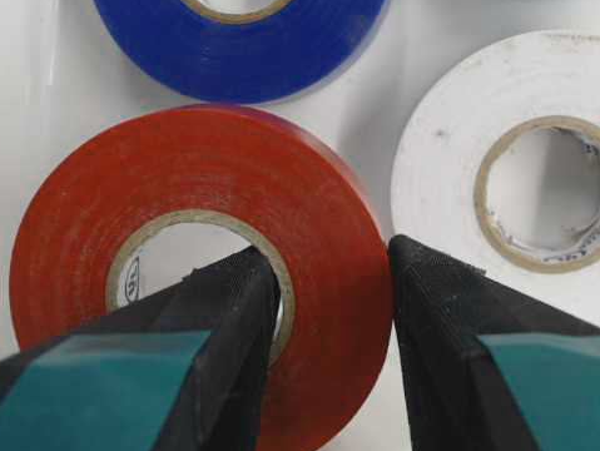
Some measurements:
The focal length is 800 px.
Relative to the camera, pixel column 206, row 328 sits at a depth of 9.4 cm.
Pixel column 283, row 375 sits 13.0 cm from the camera.
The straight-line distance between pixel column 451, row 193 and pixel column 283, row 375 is 8.1 cm.
